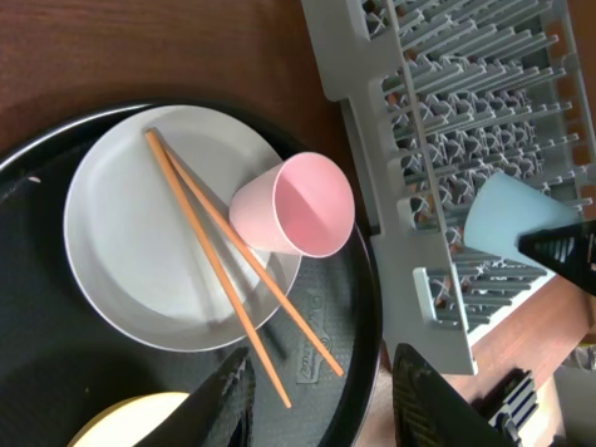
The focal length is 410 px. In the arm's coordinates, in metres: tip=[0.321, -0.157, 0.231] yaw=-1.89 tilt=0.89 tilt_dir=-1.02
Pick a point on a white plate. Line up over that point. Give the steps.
White plate: at (143, 273)
Where the gripper would land: (116, 318)
Error right in the image ≈ 0.020 m
Error up in the image ≈ 0.032 m
Image right, in the arm's axes = (cos(yaw), sin(yaw)) = (cos(-1.89), sin(-1.89)) = (-0.314, -0.949)
Image up, in the arm's axes = (-sin(yaw), cos(yaw)) = (0.949, -0.314)
Move = error right * image right + error up * image up = 0.020 * (-0.314, -0.949) + 0.032 * (0.949, -0.314) = (0.024, -0.029) m
Goal = tip + move = (0.321, -0.157) + (0.024, -0.029) = (0.345, -0.186) m
Length of the move = sqrt(0.024^2 + (-0.029)^2) = 0.038 m
Lined up to begin with (within 0.02 m)? 0.038 >= 0.02, so no
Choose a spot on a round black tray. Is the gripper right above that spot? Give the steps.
Round black tray: at (31, 366)
Where the gripper would land: (116, 318)
Error right in the image ≈ -0.041 m
Error up in the image ≈ -0.029 m
Image right, in the arm's axes = (cos(yaw), sin(yaw)) = (cos(-1.89), sin(-1.89)) = (-0.314, -0.949)
Image up, in the arm's axes = (-sin(yaw), cos(yaw)) = (0.949, -0.314)
Move = error right * image right + error up * image up = -0.041 * (-0.314, -0.949) + (-0.029) * (0.949, -0.314) = (-0.015, 0.048) m
Goal = tip + move = (0.321, -0.157) + (-0.015, 0.048) = (0.306, -0.109) m
Length of the move = sqrt((-0.015)^2 + 0.048^2) = 0.050 m
Lined up (within 0.02 m)? 0.050 >= 0.02, so no
